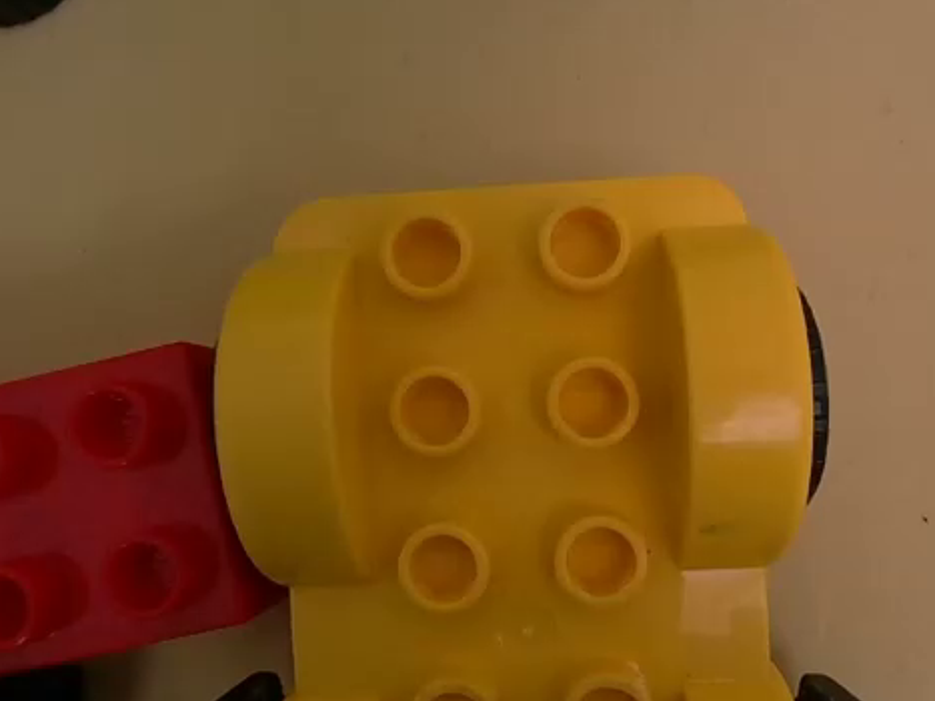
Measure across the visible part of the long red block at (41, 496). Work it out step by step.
Physical size ≈ 3.1 cm
Opposite edges: (14, 380), (80, 659)
Size in pixels = √((80 − 14)² + (659 − 380)²) = 287 px
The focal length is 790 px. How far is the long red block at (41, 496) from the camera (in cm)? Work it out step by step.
Depth = focal length × physical size / size in pixels = 790 × 3.1 / 287 = 8.5 cm
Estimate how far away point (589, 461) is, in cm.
7.9
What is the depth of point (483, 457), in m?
0.079
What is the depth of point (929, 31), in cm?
9.7
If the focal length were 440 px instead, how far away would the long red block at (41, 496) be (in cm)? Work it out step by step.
Depth = focal length × physical size / size in pixels = 440 × 3.1 / 287 = 4.8 cm
